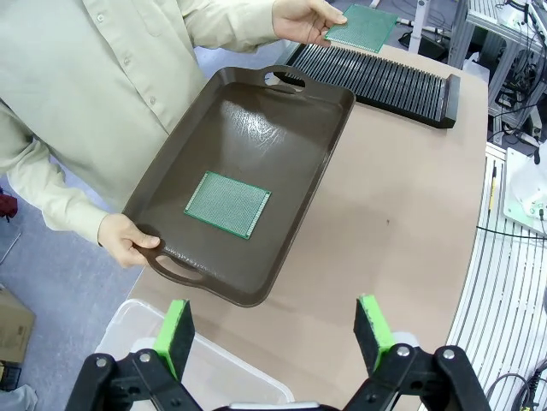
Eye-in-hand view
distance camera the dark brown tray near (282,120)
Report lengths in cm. 53.2 cm
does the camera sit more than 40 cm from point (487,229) yes
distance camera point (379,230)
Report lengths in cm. 56.8 cm
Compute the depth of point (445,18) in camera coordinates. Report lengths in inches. 83.1 in
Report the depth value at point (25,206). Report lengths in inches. 70.2 in
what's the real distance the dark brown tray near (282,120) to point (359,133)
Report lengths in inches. 9.0 in
